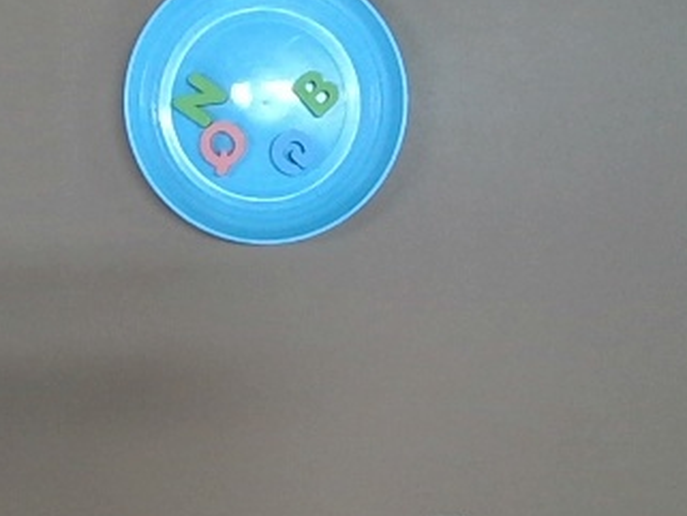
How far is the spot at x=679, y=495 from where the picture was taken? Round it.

67 cm

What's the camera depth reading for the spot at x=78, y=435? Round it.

61 cm

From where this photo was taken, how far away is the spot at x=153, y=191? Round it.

60 cm

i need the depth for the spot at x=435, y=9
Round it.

60 cm

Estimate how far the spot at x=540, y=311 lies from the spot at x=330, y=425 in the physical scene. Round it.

18 cm

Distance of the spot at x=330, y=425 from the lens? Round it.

63 cm

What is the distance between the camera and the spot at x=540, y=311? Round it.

64 cm

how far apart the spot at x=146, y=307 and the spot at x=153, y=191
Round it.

9 cm

